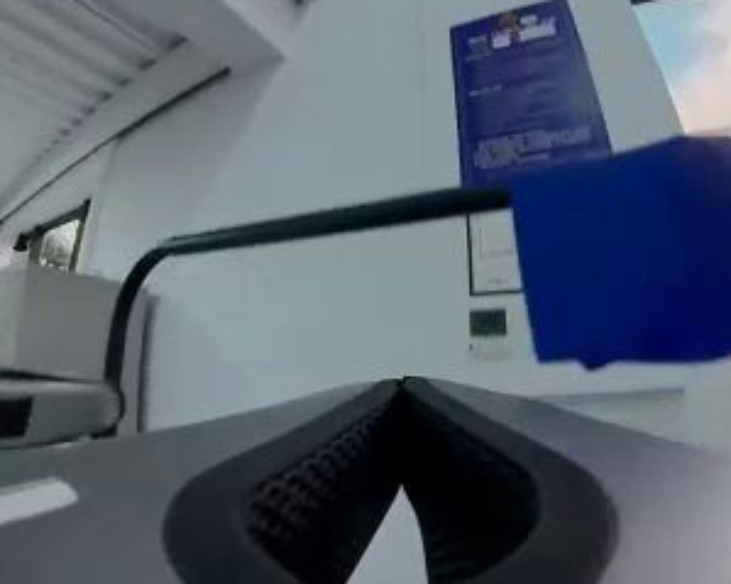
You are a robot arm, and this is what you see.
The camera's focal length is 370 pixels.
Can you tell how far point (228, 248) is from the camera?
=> 0.388 m.
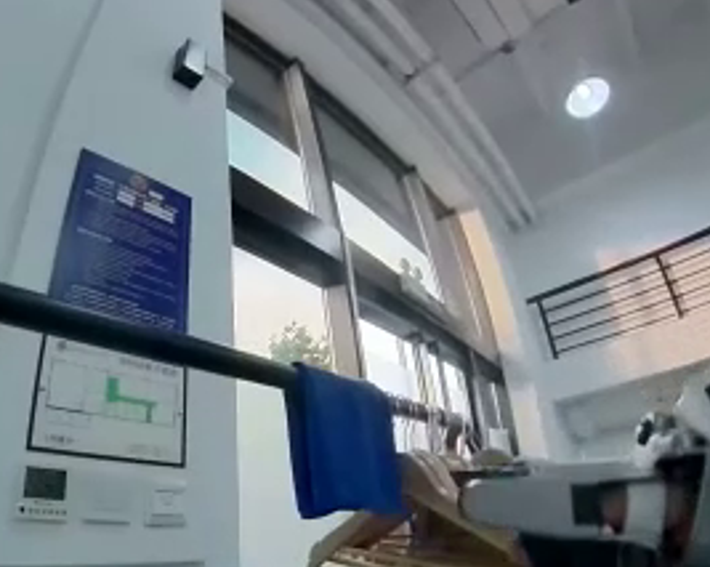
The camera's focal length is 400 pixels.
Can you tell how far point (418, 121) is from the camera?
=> 4.079 m.
